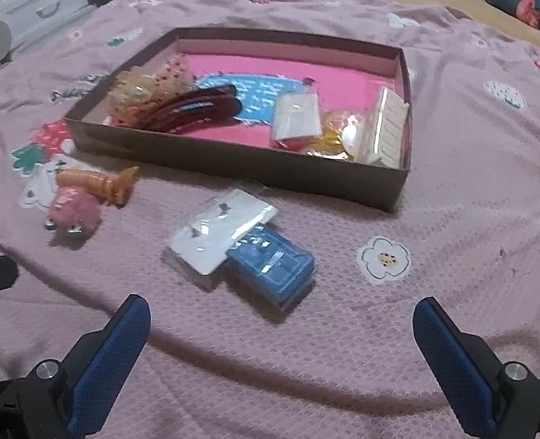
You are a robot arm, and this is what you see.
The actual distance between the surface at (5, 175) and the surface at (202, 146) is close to 23 cm.
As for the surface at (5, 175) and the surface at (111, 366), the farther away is the surface at (5, 175).
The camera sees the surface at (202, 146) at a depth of 23 cm.
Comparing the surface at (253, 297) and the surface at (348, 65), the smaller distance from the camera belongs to the surface at (253, 297).
